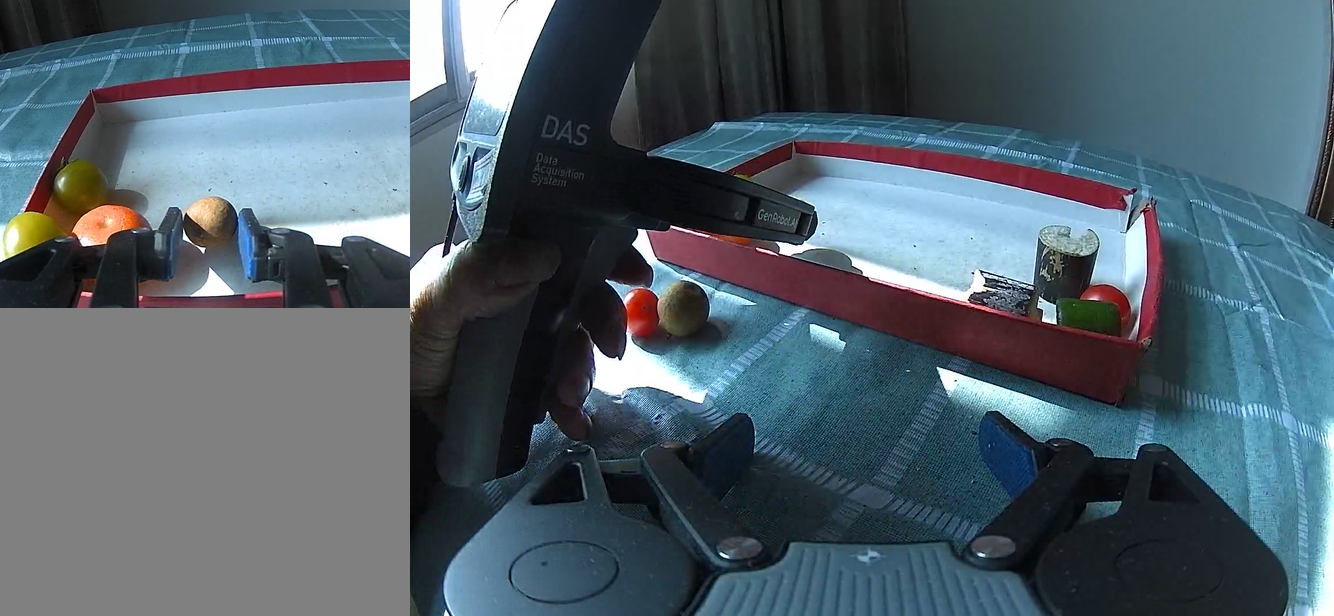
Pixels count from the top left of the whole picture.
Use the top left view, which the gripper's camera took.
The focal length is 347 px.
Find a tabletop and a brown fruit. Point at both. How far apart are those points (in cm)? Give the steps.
Tabletop: at (267, 36), depth ≈ 44.3 cm
Brown fruit: at (210, 220), depth ≈ 14.7 cm
Difference across the image ≈ 18.1 cm
Depth difference = 44.3 - 14.7 = 29.6 cm
Distance = √(difference across the image² + depth difference²) = √(18.1² + 29.6²) = 34.7 cm
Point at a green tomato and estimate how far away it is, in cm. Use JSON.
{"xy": [80, 185], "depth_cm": 18.6}
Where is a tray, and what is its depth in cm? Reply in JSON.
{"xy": [267, 76], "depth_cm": 27.5}
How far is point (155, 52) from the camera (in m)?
0.423
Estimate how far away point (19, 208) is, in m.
0.213
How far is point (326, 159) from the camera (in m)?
0.223
